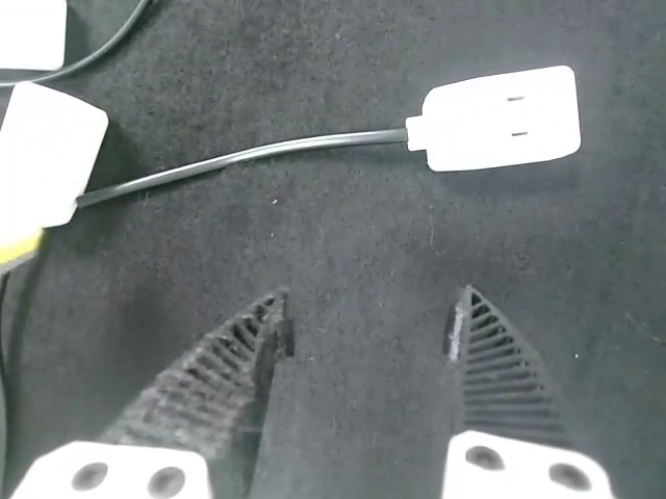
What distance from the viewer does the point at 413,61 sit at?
0.587 feet

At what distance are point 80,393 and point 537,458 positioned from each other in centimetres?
17.5

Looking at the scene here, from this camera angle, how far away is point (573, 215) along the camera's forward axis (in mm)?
177

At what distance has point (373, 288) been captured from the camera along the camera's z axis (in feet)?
0.595

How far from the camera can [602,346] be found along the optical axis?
0.580 feet

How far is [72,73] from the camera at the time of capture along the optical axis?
0.610 ft

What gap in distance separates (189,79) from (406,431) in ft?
0.523

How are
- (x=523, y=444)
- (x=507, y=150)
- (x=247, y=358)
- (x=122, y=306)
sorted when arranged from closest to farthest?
1. (x=523, y=444)
2. (x=247, y=358)
3. (x=507, y=150)
4. (x=122, y=306)

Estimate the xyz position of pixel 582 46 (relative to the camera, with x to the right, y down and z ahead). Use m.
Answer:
(0.094, -0.073, 0.175)

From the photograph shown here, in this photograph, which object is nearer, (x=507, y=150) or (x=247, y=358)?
(x=247, y=358)

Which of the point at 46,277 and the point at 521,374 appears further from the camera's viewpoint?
the point at 46,277

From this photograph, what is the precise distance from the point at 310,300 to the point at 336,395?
0.124 ft

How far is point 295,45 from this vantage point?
7.14 inches

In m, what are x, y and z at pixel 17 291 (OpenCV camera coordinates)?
(-0.124, 0.020, 0.189)

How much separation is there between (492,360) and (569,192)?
10.4 cm

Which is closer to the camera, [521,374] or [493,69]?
[521,374]

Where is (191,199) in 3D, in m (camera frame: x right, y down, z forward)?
(-0.053, -0.017, 0.185)

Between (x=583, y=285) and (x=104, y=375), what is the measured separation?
18.7 centimetres

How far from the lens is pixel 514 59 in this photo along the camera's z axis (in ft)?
0.580

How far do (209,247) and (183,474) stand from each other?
0.119 metres

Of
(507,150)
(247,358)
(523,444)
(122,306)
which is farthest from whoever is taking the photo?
(122,306)

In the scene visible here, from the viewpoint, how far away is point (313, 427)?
0.602ft

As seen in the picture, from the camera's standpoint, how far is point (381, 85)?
18.0 centimetres
